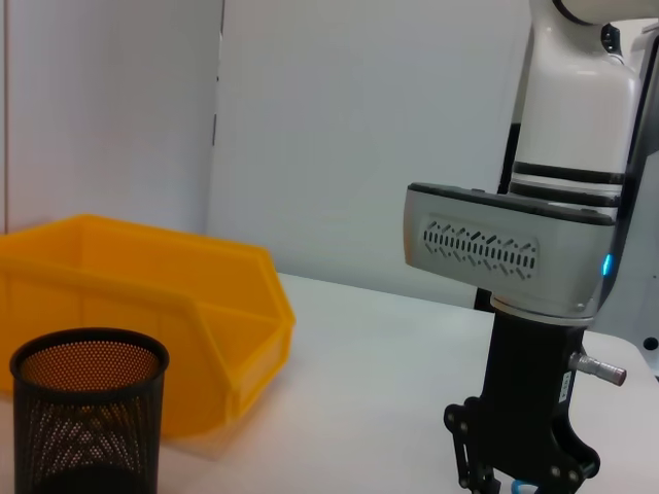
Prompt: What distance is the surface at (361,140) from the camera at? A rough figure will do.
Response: Roughly 84 cm.

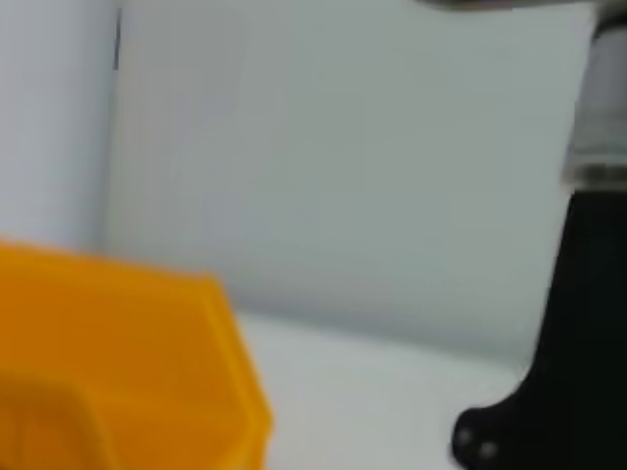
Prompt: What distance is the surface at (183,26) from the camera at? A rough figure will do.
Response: Roughly 87 cm.

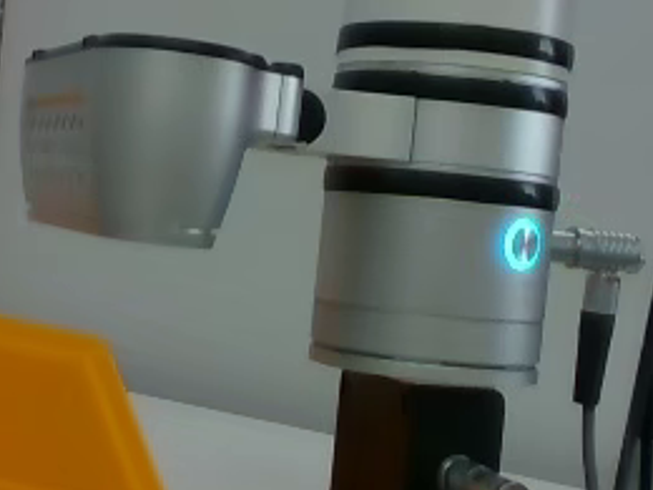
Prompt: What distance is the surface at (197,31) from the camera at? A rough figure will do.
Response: Roughly 87 cm.

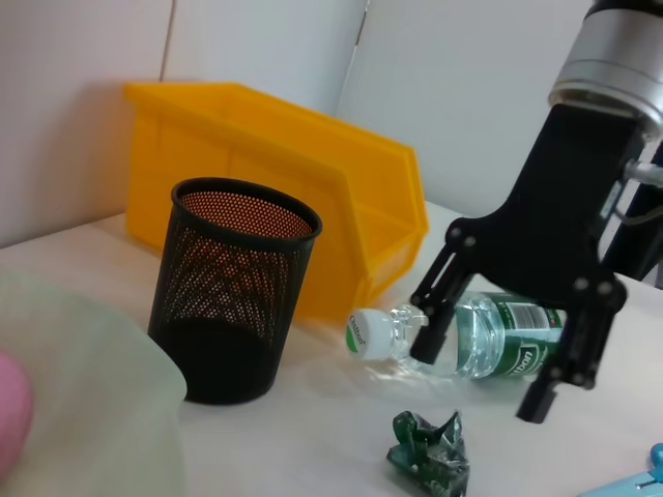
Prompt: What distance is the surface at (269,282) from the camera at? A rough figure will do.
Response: Roughly 32 cm.

